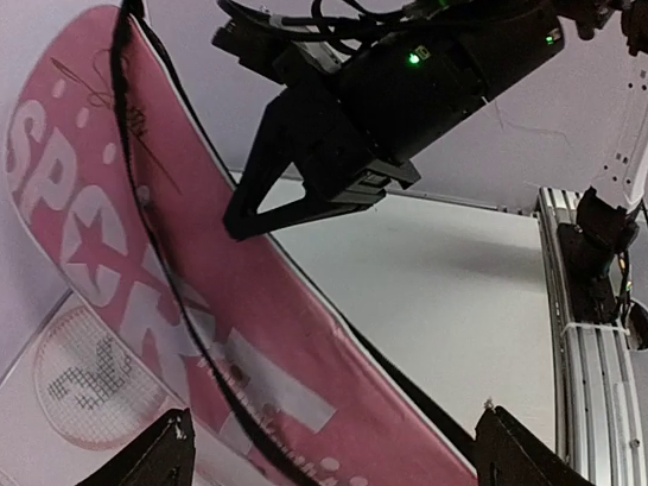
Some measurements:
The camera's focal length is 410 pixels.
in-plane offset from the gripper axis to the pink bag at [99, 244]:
17.1 cm left / 3.4 cm down
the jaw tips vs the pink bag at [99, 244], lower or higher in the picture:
lower
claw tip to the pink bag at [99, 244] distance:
24.1 cm
